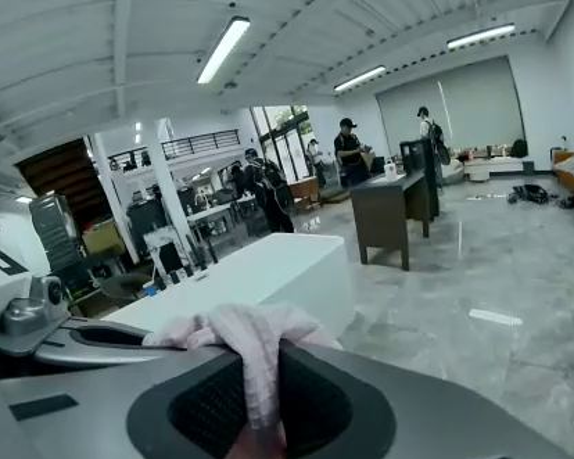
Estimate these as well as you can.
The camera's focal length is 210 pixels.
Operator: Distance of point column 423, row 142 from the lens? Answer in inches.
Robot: 88.1 in.
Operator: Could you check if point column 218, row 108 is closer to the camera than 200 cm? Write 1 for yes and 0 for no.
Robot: 0
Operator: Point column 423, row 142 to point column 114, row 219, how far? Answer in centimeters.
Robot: 481.3 cm.
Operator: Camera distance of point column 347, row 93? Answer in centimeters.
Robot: 499.8 cm.
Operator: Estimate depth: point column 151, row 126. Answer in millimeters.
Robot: 2948 mm.
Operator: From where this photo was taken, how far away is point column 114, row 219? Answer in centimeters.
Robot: 300.3 cm.
